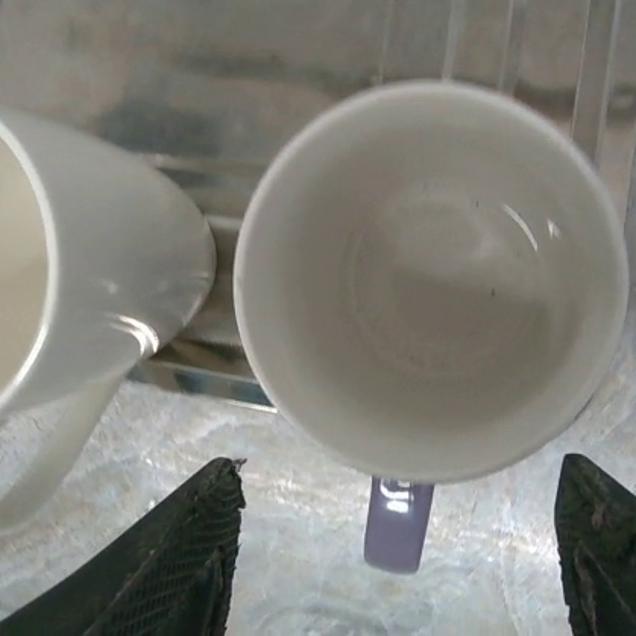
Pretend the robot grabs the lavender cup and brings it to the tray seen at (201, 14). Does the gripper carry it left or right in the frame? left
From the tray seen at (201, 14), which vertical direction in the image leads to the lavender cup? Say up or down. down
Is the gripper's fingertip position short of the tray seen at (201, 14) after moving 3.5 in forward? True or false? true
